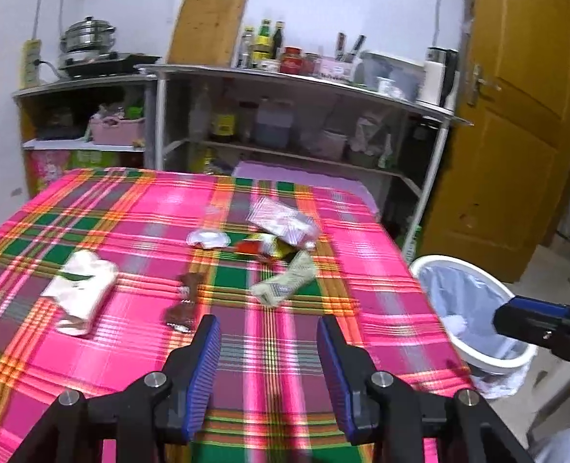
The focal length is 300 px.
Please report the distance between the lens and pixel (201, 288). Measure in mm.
278
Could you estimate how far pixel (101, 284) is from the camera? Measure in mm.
225
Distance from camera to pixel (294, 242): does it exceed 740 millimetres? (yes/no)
no
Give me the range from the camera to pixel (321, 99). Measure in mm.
1302
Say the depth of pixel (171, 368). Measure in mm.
80
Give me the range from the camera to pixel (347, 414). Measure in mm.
67
